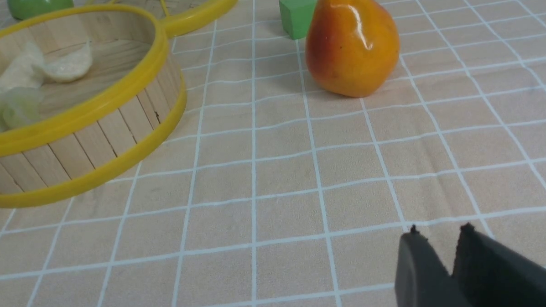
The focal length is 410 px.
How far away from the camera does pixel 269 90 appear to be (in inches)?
15.71

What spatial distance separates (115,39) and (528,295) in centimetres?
45.2

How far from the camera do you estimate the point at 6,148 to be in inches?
11.57

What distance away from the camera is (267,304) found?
239 mm

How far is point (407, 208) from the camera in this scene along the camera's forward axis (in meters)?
0.273

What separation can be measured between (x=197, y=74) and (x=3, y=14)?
0.408 meters

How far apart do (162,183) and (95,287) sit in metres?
0.092

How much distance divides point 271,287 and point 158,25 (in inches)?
10.33

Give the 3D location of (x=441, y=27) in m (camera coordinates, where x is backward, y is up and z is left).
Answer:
(-0.433, 0.131, -0.175)

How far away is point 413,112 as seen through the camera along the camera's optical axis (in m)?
0.342

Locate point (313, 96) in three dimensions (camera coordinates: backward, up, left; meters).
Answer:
(-0.380, 0.052, -0.037)

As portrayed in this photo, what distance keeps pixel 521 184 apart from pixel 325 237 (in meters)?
0.135

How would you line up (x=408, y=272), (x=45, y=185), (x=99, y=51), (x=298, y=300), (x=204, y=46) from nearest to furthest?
(x=408, y=272)
(x=298, y=300)
(x=45, y=185)
(x=99, y=51)
(x=204, y=46)

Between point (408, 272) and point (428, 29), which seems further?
point (428, 29)

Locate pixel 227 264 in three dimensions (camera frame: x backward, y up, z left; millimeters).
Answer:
(-263, -71, 29)

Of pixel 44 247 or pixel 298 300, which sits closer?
pixel 298 300

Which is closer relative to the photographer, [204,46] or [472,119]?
[472,119]

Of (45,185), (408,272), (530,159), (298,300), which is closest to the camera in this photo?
(408,272)

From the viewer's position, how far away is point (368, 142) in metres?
0.324

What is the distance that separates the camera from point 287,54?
44.1cm

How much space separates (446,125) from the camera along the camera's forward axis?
1.064 ft

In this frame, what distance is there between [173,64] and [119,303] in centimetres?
21.7

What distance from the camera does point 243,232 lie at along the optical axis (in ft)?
0.918
